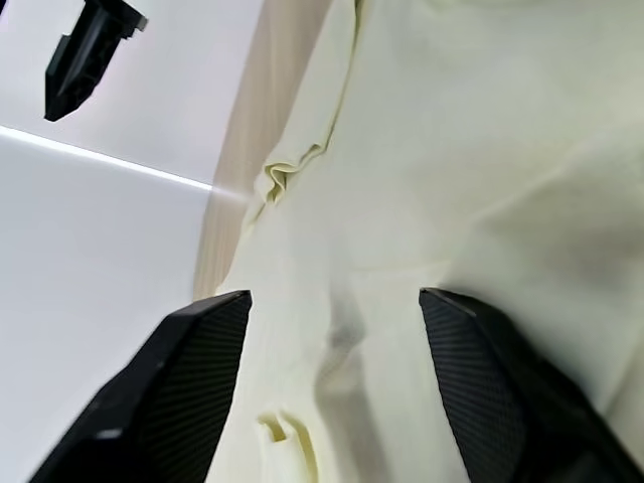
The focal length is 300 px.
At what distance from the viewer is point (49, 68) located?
21.2 centimetres

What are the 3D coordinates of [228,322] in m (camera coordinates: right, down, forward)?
(-0.027, 0.017, 0.085)

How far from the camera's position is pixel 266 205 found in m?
0.304

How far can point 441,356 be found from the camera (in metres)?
0.079

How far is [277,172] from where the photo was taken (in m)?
0.268

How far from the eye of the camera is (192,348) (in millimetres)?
65

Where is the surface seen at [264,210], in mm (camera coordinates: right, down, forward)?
(-63, -52, 312)

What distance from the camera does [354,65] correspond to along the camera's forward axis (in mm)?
196

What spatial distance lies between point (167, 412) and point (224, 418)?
27 mm

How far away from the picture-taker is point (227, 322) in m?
0.084

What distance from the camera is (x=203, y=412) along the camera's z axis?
0.227 feet

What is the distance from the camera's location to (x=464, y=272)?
0.086 metres

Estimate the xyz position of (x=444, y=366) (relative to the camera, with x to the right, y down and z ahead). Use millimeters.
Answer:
(31, 27, 79)
